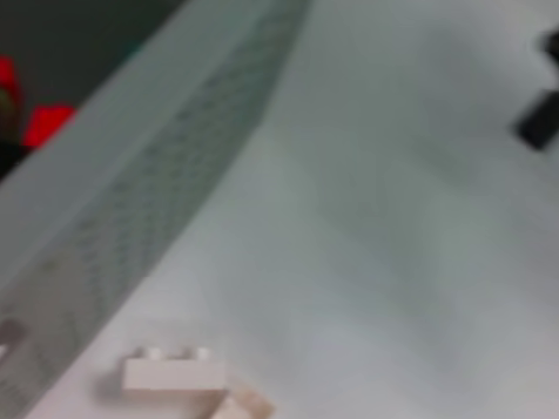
Q1. In this picture, how far from the camera is the spot at [156, 410] (m)? Roughly is fine. Answer in a sentence.
A1. Relative to the camera, the spot at [156, 410] sits at a depth of 0.24 metres.

Q2. In this picture, how far from the camera is the spot at [222, 351] (m)? Roughly is fine. Answer in a sentence.
A2. Relative to the camera, the spot at [222, 351] sits at a depth of 0.25 metres.

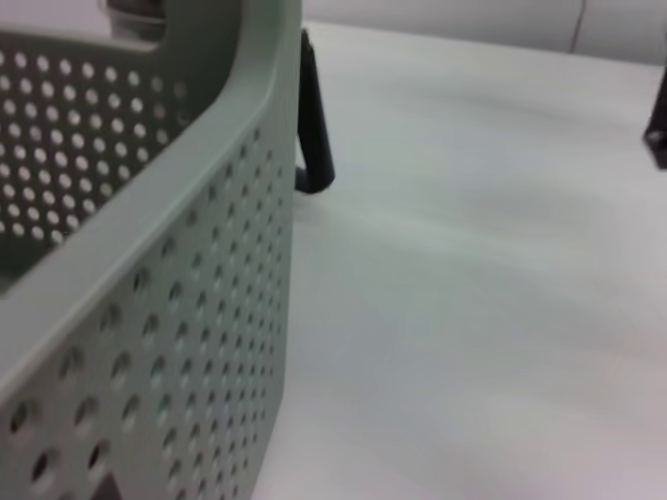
Q3. In this picture, how far from the camera is the spot at [147, 160] (m)? Roughly is fine. Answer in a sentence.
A3. Relative to the camera, the spot at [147, 160] sits at a depth of 0.26 metres.

Q4. In this picture, how far from the camera is the spot at [476, 135] (m)? Roughly is fine. Answer in a sentence.
A4. Relative to the camera, the spot at [476, 135] sits at a depth of 0.50 metres.

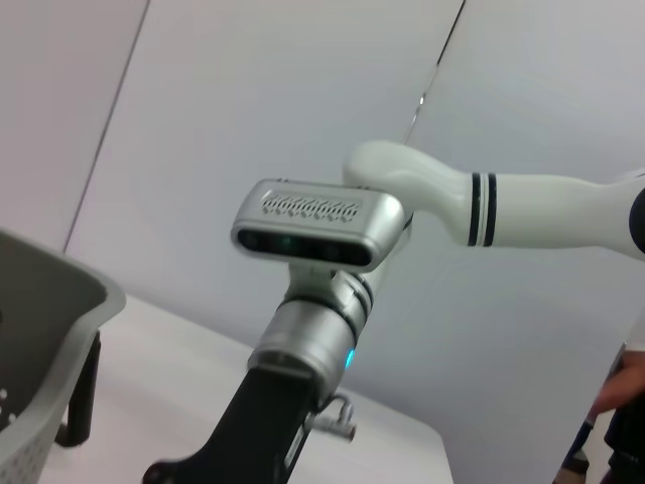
Q5. In this picture, how far from the camera is the spot at [508, 464] (m)? Roughly is fine. Answer in a sentence.
A5. Relative to the camera, the spot at [508, 464] sits at a depth of 0.92 metres.

Q6. In this picture, how far from the camera is the spot at [631, 288] (m)? Roughly is fine. Answer in a sentence.
A6. Relative to the camera, the spot at [631, 288] sits at a depth of 0.86 metres.

